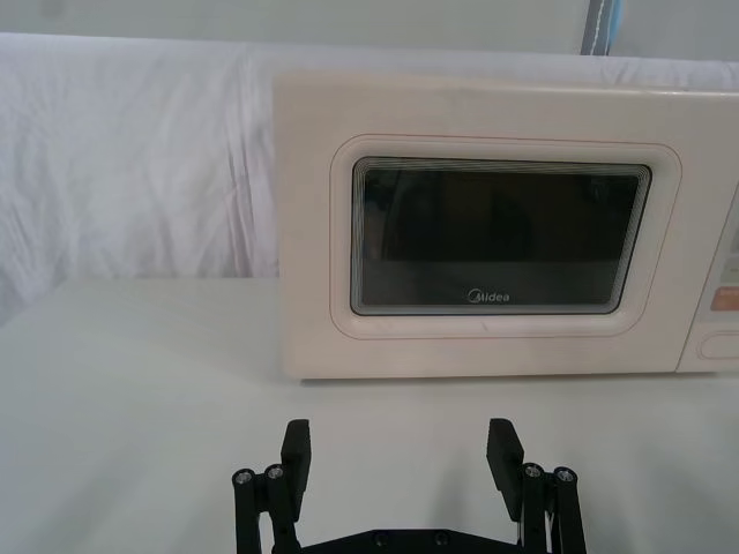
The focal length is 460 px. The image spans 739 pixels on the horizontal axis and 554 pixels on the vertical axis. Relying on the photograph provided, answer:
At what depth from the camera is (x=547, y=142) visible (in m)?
0.323

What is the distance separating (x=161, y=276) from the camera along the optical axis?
2.291 ft

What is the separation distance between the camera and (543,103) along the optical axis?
311mm

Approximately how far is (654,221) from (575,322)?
101mm

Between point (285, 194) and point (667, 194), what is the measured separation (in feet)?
0.950

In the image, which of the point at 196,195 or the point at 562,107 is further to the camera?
the point at 196,195

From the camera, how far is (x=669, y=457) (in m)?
0.330

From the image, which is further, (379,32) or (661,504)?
(379,32)

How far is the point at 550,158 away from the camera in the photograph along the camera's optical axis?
0.329m

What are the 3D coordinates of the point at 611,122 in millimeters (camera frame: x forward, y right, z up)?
(321, 169, 110)

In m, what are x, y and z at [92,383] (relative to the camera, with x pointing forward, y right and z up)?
(0.409, -0.252, -0.095)

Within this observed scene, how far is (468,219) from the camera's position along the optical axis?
0.348 metres

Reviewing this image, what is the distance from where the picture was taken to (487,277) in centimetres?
37.0

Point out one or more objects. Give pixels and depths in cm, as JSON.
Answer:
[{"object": "door", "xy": [495, 238], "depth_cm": 35.7}]

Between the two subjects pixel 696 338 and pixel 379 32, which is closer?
pixel 696 338

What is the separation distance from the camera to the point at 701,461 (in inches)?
12.95

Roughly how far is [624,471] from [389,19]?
0.803 meters

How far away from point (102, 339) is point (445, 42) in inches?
29.53
